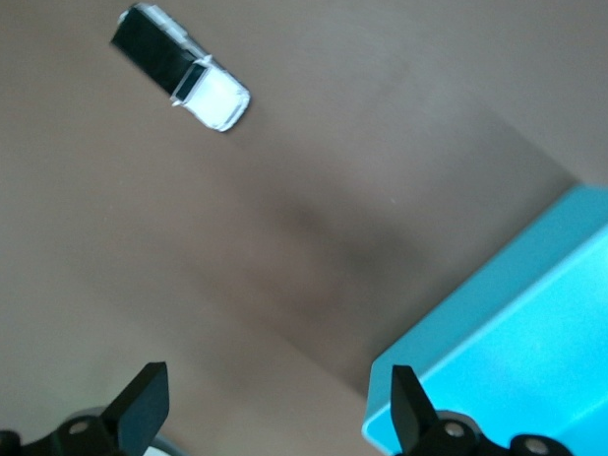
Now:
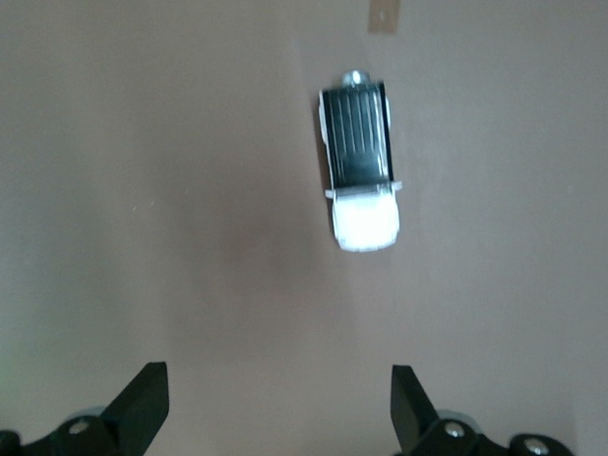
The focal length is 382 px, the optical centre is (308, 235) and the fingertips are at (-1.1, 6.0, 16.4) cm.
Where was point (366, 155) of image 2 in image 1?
[171, 57]
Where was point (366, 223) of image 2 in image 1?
[217, 100]
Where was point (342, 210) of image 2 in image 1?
[194, 106]
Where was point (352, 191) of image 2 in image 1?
[185, 87]
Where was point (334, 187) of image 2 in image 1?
[172, 92]
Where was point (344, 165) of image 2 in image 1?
[164, 73]
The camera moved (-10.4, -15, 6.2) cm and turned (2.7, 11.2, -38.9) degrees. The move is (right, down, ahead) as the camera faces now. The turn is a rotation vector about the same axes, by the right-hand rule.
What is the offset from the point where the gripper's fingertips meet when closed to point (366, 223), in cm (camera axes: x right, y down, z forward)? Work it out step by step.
In image 1: (217, 100)
Lens distortion: small
Corrected for the turn = (217, 100) rotated by (-2.7, -11.2, 38.9) degrees = (247, 61)
Disparity in y = 61 − 223 = -162 px
Pixels from centre = 61 − 235 = -174 px
Depth = (focal length × move down − pixels from centre × move ahead) ÷ disparity = (382 × (-15) − (-174) × 6.2) ÷ (-162) = (-5730 − (-1078.8)) ÷ (-162) = -4651.2 ÷ (-162) = 28.7 cm
Right of the camera = (x − centre x) × depth ÷ focal length = (366 − 308) × 28.7 ÷ 382 = 4.4 cm
Down from the camera = (y − centre y) × depth ÷ focal length = (223 − 235) × 28.7 ÷ 382 = -0.9 cm
From the fingertips = (right, down, depth) − fingertips = (4.4, -0.9, 28.7) − (-1.1, 6.0, 16.4) = (5.5, -6.9, 12.3) cm
Between the fingers? no
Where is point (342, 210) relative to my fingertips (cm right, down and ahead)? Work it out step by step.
In image 1: (194, 106)
Lens distortion: small
Corrected for the turn = (194, 106) rotated by (-2.7, -11.2, 38.9) degrees = (224, 49)
Disparity in y = 49 − 210 = -161 px
Pixels from centre = 49 − 235 = -186 px
Depth = (focal length × move down − pixels from centre × move ahead) ÷ disparity = (382 × (-15) − (-186) × 6.2) ÷ (-161) = (-5730 − (-1153.2)) ÷ (-161) = -4576.8 ÷ (-161) = 28.4 cm
Right of the camera = (x − centre x) × depth ÷ focal length = (342 − 308) × 28.4 ÷ 382 = 2.5 cm
Down from the camera = (y − centre y) × depth ÷ focal length = (210 − 235) × 28.4 ÷ 382 = -1.9 cm
From the fingertips = (right, down, depth) − fingertips = (2.5, -1.9, 28.4) − (-1.1, 6.0, 16.4) = (3.6, -7.9, 12.0) cm
Between the fingers? no
